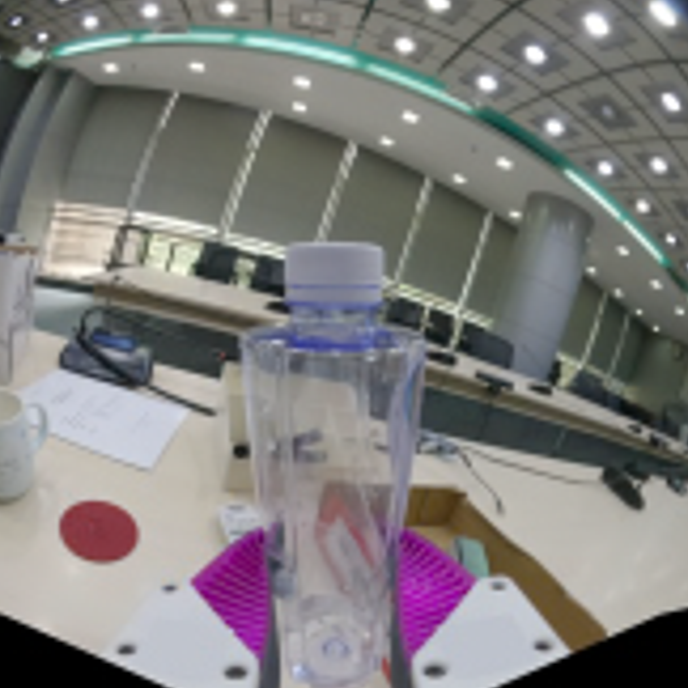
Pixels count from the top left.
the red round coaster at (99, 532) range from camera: 27.6cm
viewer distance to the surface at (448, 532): 48.5cm
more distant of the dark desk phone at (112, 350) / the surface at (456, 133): the surface at (456, 133)
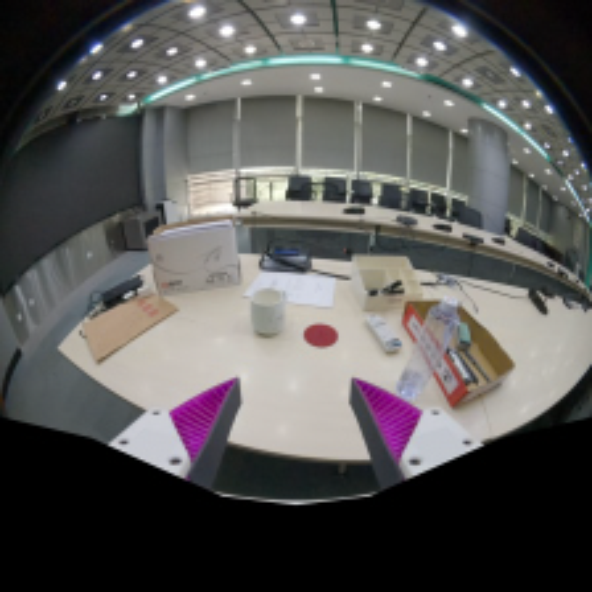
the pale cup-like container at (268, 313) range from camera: 54.7cm
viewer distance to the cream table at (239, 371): 48.7cm
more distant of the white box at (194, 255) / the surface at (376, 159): the surface at (376, 159)
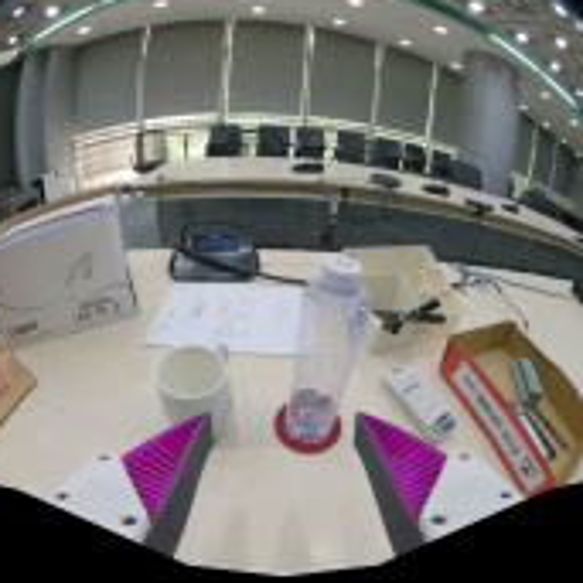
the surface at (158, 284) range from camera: 61.8cm
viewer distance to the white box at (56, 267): 38.0cm
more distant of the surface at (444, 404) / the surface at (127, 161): the surface at (127, 161)
